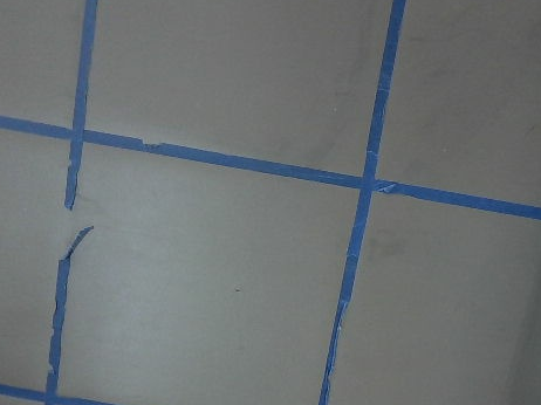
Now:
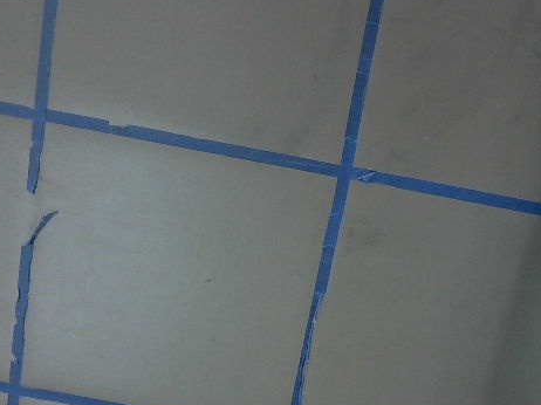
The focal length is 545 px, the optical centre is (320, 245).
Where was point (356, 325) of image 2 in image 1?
[380, 332]
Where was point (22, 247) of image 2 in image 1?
[60, 261]
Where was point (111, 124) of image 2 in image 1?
[145, 143]
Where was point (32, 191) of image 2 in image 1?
[69, 207]
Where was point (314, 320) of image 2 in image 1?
[339, 327]
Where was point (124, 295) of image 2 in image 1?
[157, 306]
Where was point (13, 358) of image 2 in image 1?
[50, 368]
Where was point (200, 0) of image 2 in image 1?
[228, 25]
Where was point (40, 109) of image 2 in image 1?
[78, 130]
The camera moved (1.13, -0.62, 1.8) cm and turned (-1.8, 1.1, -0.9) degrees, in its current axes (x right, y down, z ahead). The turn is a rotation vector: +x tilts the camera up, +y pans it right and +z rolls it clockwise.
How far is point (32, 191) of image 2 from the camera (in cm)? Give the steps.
In image 1: (69, 207)
Lens distortion: small
Corrected for the turn = (69, 207) rotated by (1.8, -1.1, 0.9) degrees = (56, 185)
Parallax in x = 56 - 32 = 24 px
Pixels from centre = 56 - 320 = -264 px
Depth = (focal length * move right - pixels from centre * move ahead) / parallax = (545 * 1.13 - (-264) * 1.8) / 24 = (615.85 - (-475.2)) / 24 = 1091.05 / 24 = 45.5 cm
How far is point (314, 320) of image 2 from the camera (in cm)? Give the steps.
In image 1: (339, 327)
Lens distortion: small
Corrected for the turn = (339, 327) rotated by (1.8, -1.1, 0.9) degrees = (327, 310)
Parallax in x = 327 - 314 = 13 px
Pixels from centre = 327 - 320 = 7 px
Depth = (focal length * move right - pixels from centre * move ahead) / parallax = (545 * 1.13 - 7 * 1.8) / 13 = (615.85 - 12.6) / 13 = 603.25 / 13 = 46.4 cm
